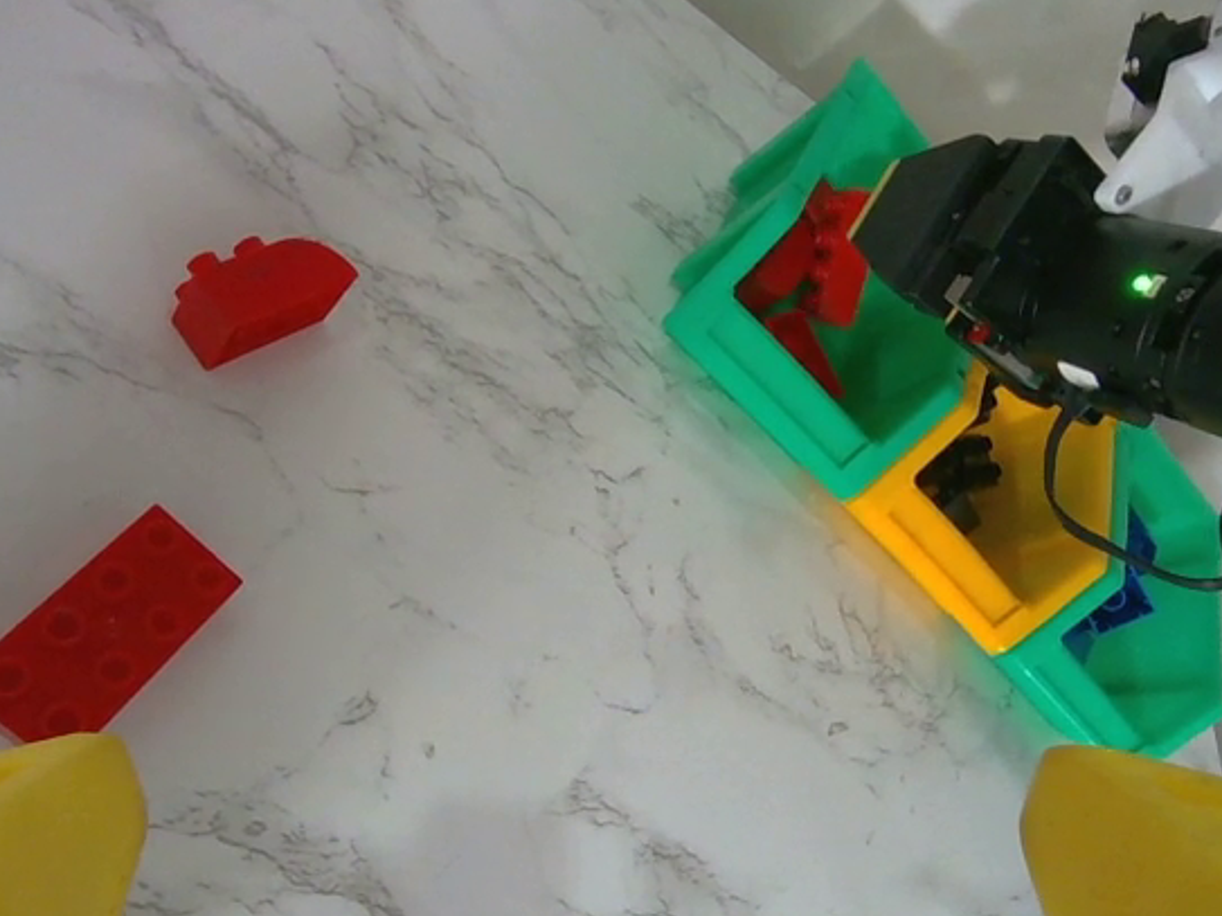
What's the minimum gripper opening that fits around the humped red lego near column 262, row 298?
Answer:
1.3 inches
How long would the humped red lego near column 262, row 298 be if I held it up to a ruler?
Answer:
2.1 inches
camera to the marble table near column 532, row 651 distance pls
Answer:
12.3 inches
What's the z-distance of the yellow bin near column 914, row 566 from the camera?
Answer:
16.3 inches
Seen from the camera, which is farther off, the humped red lego near column 262, row 298 or the flat red lego near column 97, row 622?
Answer:
The humped red lego
